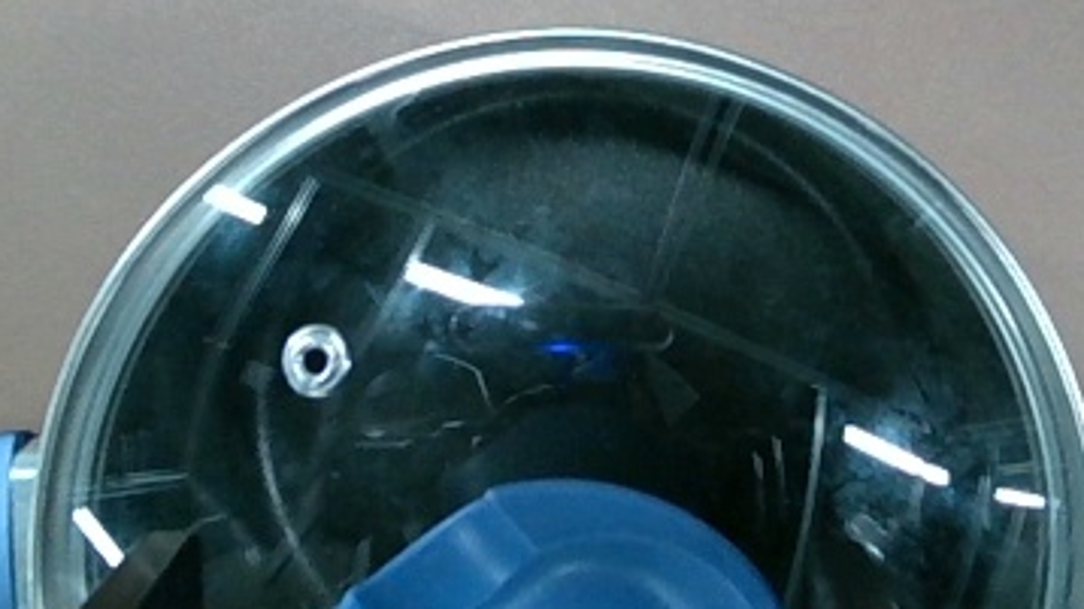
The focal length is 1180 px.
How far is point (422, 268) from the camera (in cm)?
20.7
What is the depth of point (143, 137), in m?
0.275
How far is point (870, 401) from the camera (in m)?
0.216
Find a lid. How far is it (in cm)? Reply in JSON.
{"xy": [588, 256], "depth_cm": 21.4}
